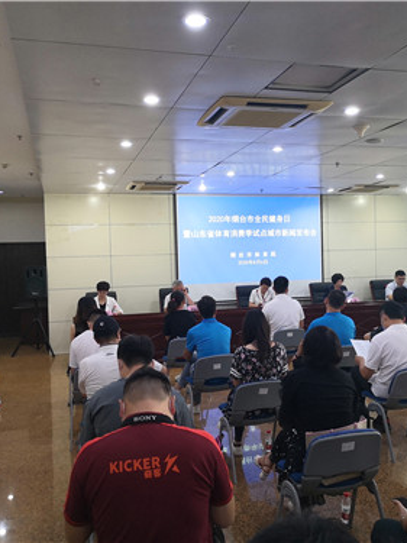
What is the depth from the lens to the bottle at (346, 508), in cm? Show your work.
Edge pixels: (346, 492), (344, 523)
True size parallel to the image plane ≈ 19.6 cm
Size in pixels = √((346 − 344)² + (523 − 492)²) = 31 px
Focal length ≈ 540 px
Distance = focal length × true size / size in pixels = 540 × 19.6 / 31 = 341.4 cm
